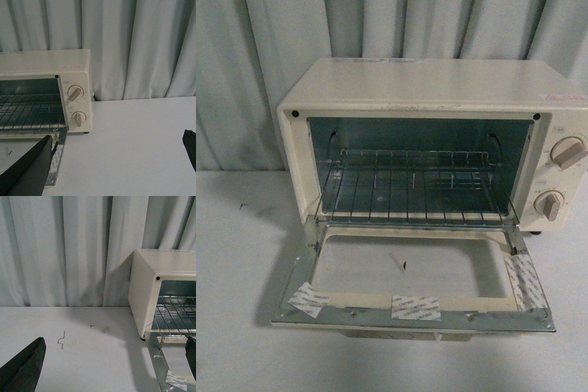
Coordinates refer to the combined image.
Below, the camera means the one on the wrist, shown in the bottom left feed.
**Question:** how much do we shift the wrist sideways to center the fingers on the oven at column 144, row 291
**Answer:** Roughly 106 mm to the right.

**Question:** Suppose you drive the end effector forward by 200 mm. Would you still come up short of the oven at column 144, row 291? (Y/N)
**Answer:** Y

